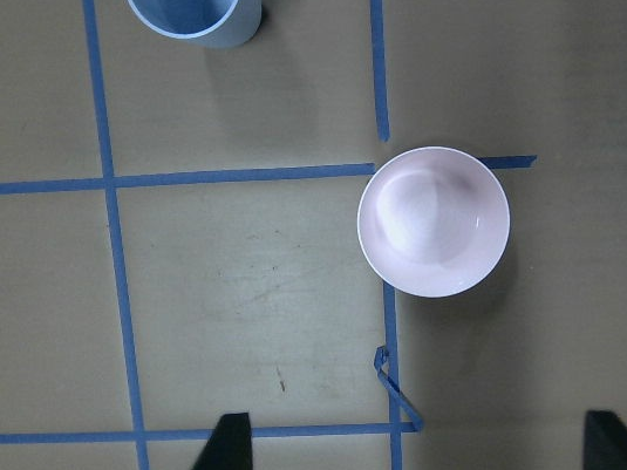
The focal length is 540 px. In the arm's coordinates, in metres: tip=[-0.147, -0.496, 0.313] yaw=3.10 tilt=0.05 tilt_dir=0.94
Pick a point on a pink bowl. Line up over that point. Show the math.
Pink bowl: at (434, 220)
Where the gripper would land: (403, 234)
Gap right in the picture ≈ 0.027 m
Gap up in the picture ≈ 0.012 m
Picture right, in the arm's axes = (cos(yaw), sin(yaw)) = (cos(3.10), sin(3.10)) = (-0.999, 0.042)
Picture up, in the arm's axes = (-sin(yaw), cos(yaw)) = (-0.042, -0.999)
Move = gap right · picture right + gap up · picture up = 0.027 · (-0.999, 0.042) + 0.012 · (-0.042, -0.999) = (-0.027, -0.011) m
New position = tip + move = (-0.147, -0.496) + (-0.027, -0.011) = (-0.174, -0.507) m
Distance to move = √((-0.027)² + (-0.011)²) = 0.029 m
Lined up before moving (within 0.02 m)? 0.029 ≥ 0.02, so no
